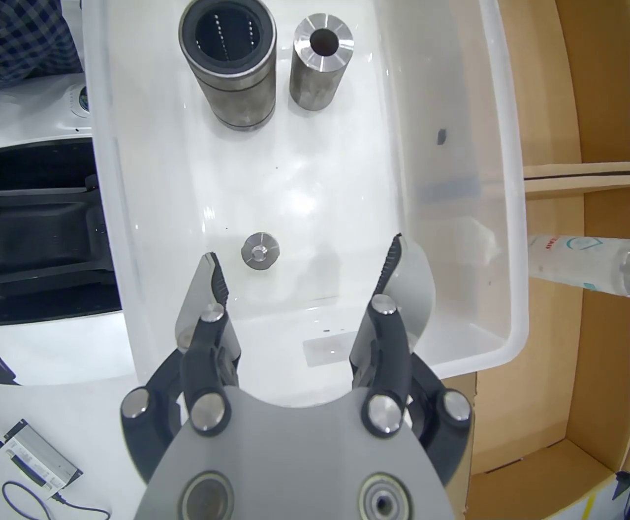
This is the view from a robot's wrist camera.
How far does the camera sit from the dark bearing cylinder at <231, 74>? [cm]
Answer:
11.8 cm.
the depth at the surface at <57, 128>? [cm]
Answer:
36.1 cm.
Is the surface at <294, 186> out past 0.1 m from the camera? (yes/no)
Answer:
Yes.
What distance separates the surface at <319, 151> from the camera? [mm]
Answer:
196 mm.
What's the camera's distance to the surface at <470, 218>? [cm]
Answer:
13.9 cm.
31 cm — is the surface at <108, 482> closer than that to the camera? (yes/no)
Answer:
No.
